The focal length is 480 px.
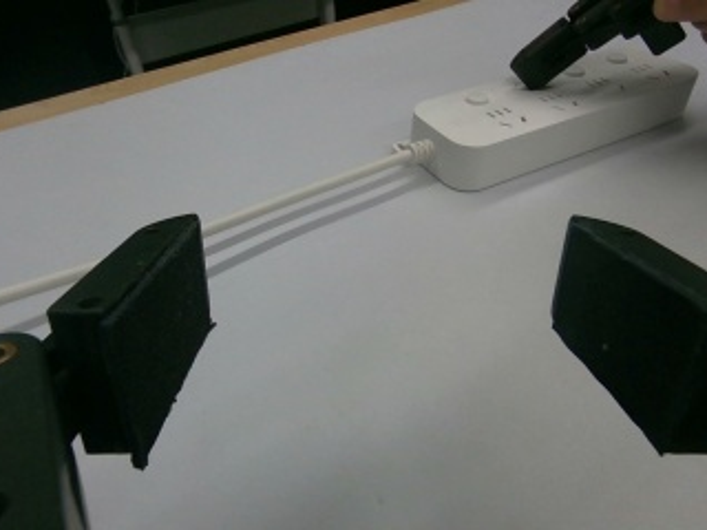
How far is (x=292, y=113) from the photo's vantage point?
38.9 centimetres

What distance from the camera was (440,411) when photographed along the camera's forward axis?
0.191m

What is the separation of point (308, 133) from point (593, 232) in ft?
0.968

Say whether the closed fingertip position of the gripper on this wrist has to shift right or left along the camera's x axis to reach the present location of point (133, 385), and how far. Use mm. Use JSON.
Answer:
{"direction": "left", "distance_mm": 43}

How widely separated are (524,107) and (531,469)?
0.741ft

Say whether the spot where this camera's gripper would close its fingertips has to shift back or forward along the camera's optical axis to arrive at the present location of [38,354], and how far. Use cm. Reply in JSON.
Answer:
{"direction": "back", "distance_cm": 4.4}

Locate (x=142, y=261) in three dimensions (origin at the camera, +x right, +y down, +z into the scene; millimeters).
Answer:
(-37, -1, 83)

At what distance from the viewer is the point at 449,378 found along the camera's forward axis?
0.202 meters

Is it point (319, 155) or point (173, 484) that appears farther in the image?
point (319, 155)

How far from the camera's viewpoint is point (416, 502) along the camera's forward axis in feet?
0.548

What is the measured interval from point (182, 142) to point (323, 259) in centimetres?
18.0

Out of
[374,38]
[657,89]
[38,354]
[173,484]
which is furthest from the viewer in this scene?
[374,38]

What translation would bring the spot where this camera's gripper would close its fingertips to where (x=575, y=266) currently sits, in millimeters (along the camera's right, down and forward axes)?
(38, -2, -12)

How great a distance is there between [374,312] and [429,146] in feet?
0.403

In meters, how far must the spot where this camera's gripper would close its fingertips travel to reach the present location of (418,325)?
0.117

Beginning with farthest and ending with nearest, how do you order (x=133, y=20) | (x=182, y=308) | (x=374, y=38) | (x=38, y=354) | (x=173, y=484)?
(x=133, y=20), (x=374, y=38), (x=173, y=484), (x=182, y=308), (x=38, y=354)

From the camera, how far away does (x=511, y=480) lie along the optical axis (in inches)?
6.72

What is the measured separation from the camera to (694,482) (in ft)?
0.548

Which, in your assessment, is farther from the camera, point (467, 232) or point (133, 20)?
point (133, 20)

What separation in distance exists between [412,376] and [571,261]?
0.115 meters

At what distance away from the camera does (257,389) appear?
202mm

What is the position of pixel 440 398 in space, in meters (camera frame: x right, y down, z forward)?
(0.036, 0.054, 0.196)

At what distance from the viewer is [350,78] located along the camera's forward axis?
0.434 m

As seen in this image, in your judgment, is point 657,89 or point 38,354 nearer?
point 38,354

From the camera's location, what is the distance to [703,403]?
7.6 cm

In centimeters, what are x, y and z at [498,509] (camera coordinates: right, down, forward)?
(5.0, 8.4, 16.4)

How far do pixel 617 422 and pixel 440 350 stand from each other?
2.87 inches
